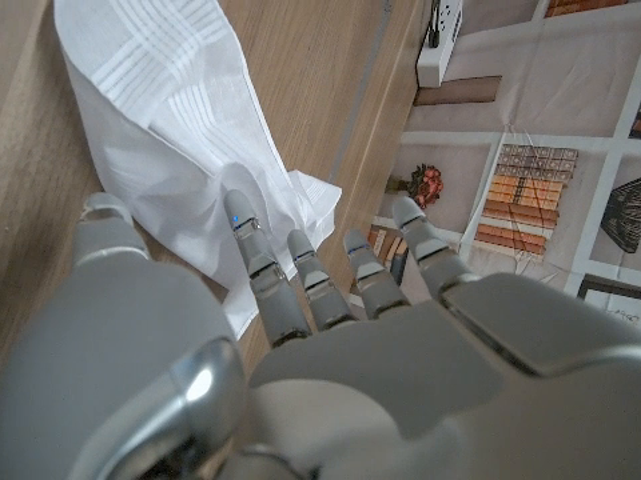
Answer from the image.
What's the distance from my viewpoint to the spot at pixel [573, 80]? 0.59 metres.
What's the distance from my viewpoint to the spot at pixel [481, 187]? 0.61 metres.
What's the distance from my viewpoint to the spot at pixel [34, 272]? 0.15 metres.
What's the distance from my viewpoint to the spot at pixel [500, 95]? 0.65 metres.
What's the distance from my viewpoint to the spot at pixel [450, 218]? 0.62 metres.
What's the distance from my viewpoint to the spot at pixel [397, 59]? 0.56 metres.
